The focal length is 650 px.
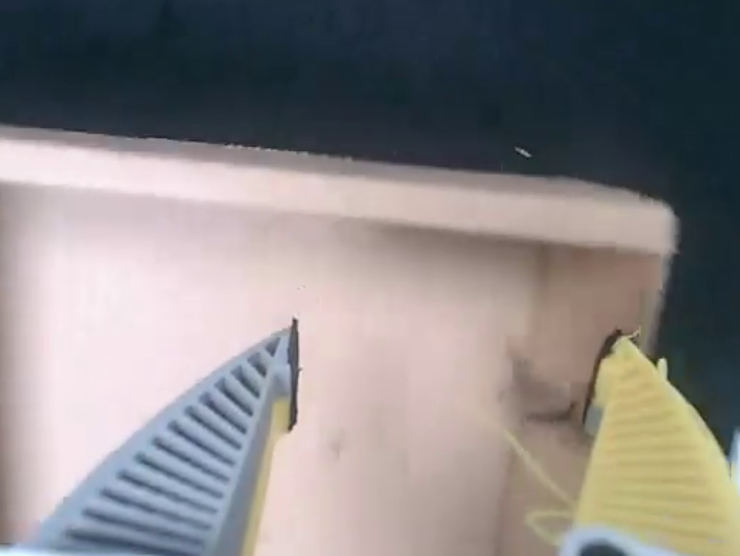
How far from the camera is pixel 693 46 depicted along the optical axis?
0.537 feet

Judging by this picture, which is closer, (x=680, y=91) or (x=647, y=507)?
(x=647, y=507)

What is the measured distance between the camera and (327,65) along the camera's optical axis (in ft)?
0.524

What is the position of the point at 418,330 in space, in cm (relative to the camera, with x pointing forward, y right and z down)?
(18.2, 1.3, 1.5)

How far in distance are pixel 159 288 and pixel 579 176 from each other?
115 mm

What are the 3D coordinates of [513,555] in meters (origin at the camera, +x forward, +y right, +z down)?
(0.192, 0.041, 0.080)

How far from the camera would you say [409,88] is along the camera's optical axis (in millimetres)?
162

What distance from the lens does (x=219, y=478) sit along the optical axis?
0.092 metres

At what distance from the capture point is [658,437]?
100 mm

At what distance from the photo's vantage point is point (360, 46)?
0.159 meters

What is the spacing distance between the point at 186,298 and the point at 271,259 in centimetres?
2.5

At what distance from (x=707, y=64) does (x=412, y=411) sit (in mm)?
120

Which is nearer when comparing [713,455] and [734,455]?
[713,455]

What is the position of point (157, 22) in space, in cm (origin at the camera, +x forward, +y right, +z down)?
(15.6, -5.1, -6.1)

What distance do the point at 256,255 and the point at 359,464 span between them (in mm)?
68

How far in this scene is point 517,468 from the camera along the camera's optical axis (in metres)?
0.190

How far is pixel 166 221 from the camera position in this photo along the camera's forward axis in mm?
172

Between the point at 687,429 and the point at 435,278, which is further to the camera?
the point at 435,278

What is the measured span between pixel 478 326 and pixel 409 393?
0.028 meters

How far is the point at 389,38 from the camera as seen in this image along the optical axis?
6.27 inches

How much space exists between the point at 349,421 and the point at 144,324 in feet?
0.206
